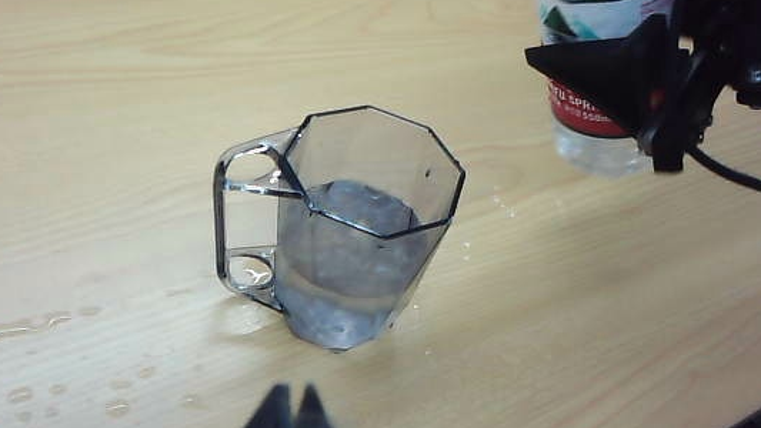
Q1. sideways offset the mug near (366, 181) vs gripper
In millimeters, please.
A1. 11 to the right

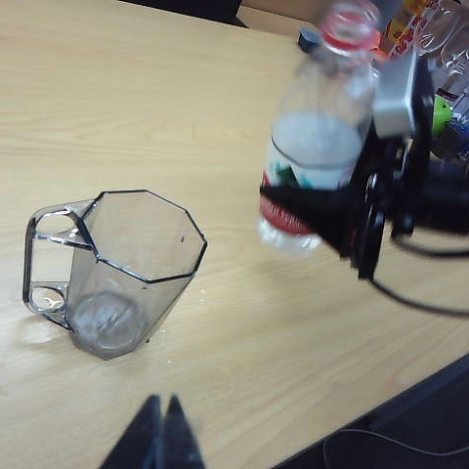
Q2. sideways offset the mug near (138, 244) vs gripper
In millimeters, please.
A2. 43 to the left

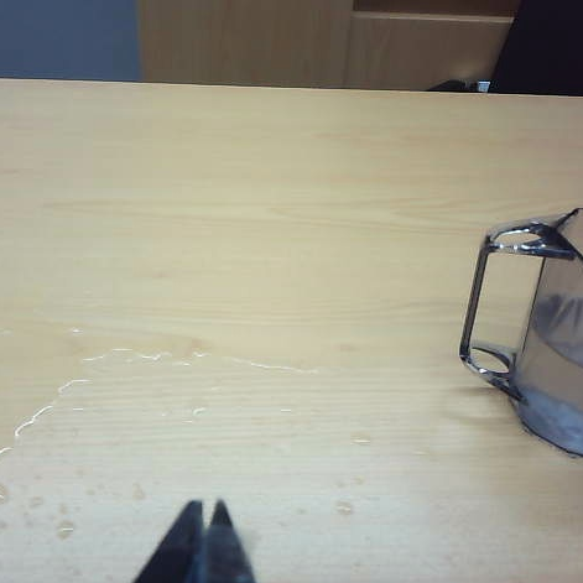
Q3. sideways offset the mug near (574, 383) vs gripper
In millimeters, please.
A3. 151 to the right

